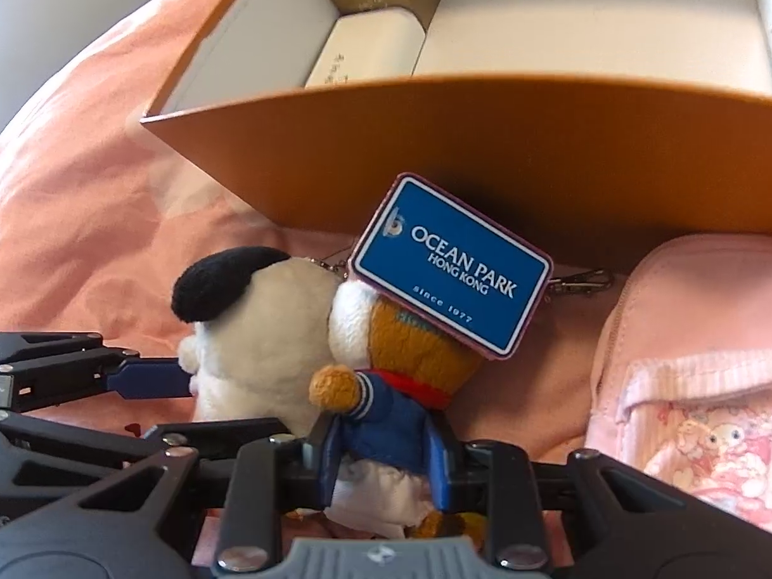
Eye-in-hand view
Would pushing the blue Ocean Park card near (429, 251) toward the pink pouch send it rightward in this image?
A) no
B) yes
B)
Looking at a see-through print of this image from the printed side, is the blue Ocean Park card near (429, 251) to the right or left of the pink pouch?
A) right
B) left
B)
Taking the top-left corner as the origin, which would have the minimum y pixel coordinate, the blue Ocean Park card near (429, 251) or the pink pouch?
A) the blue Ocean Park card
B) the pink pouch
A)
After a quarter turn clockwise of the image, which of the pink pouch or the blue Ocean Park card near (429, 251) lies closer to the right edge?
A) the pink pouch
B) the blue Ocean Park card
B)
